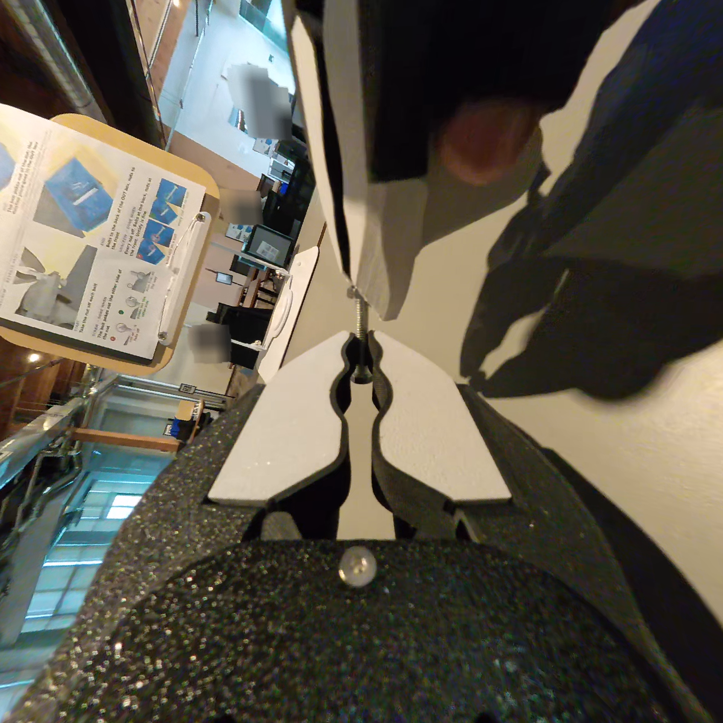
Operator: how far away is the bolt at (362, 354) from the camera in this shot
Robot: 12.7 cm
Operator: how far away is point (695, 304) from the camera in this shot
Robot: 9.2 cm
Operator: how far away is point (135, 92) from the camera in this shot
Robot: 350.7 cm
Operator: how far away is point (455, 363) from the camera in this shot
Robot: 16.7 cm
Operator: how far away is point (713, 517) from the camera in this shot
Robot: 7.8 cm
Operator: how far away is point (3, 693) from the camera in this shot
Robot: 442.5 cm
